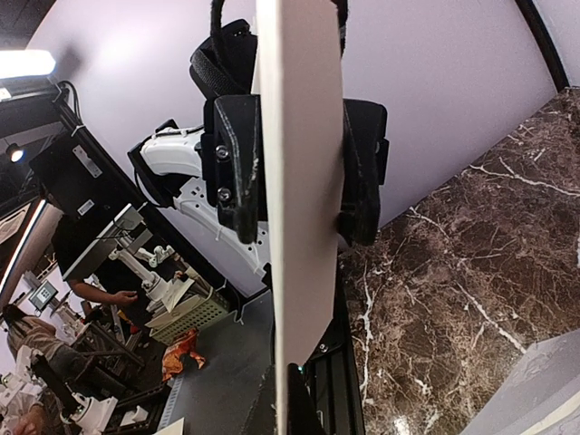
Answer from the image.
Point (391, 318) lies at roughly 42.5 cm from the camera.
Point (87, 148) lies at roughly 63.2 cm from the camera.
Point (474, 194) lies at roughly 49.0 cm from the camera.
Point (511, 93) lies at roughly 53.7 cm from the camera.
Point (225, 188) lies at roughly 17.3 cm from the camera.
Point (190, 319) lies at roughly 79.0 cm from the camera.
